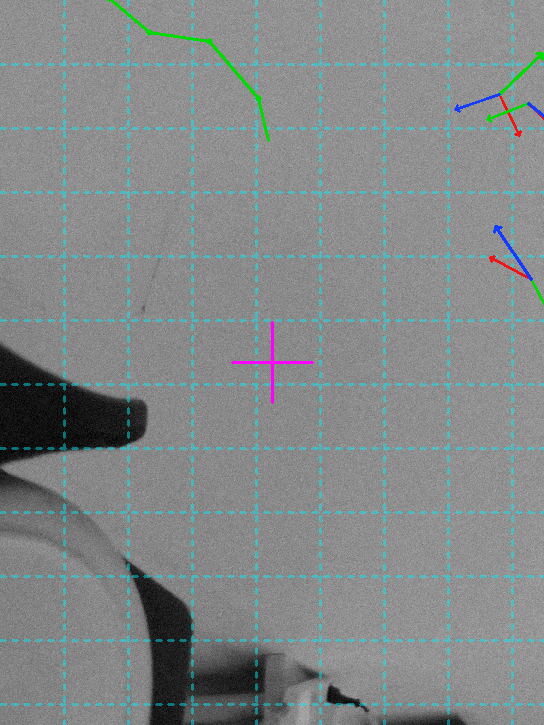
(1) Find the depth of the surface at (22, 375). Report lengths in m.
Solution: 0.077 metres
